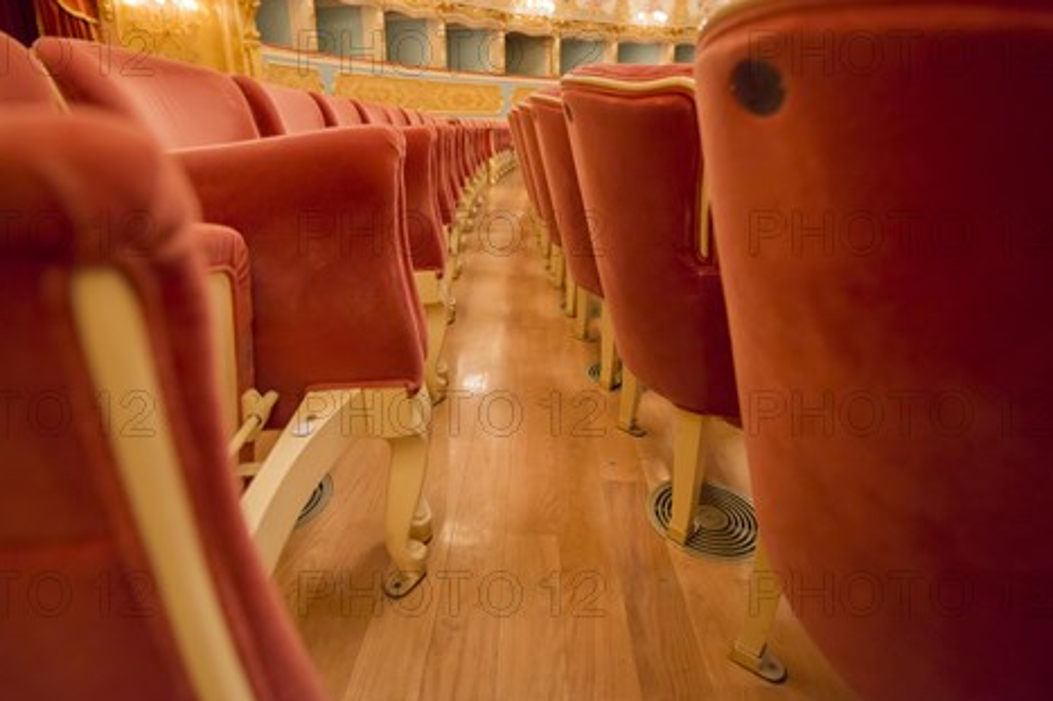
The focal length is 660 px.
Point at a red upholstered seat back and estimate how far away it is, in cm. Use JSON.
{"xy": [650, 228], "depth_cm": 111.0}
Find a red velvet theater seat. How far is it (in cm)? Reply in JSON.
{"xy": [296, 264], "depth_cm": 101.5}
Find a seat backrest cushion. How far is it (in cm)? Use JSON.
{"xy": [149, 91], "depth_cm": 122.6}
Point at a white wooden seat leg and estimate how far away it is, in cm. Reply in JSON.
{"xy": [402, 476], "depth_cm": 117.0}
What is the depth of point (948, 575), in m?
0.56
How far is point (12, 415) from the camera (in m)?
0.41
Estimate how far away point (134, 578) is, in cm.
44.5
